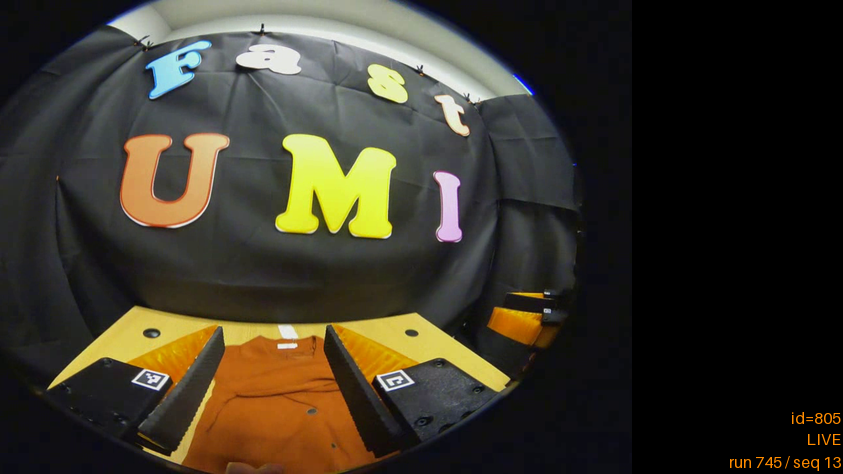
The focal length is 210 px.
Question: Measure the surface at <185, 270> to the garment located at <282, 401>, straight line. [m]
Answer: About 0.450 meters.

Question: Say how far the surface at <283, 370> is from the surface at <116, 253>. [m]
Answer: About 0.601 meters.

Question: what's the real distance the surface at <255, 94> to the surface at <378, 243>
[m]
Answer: About 0.630 meters.

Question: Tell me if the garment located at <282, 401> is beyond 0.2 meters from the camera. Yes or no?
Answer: Yes.

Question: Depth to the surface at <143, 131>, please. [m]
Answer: About 0.382 meters.

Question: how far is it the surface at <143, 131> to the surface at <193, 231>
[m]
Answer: About 0.398 meters.

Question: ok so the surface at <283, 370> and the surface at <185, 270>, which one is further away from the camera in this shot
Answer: The surface at <185, 270>.

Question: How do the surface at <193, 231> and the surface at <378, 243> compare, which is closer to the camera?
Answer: The surface at <193, 231>.

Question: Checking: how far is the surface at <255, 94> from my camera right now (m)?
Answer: About 0.464 meters.

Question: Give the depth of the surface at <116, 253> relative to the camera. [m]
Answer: About 0.410 meters.

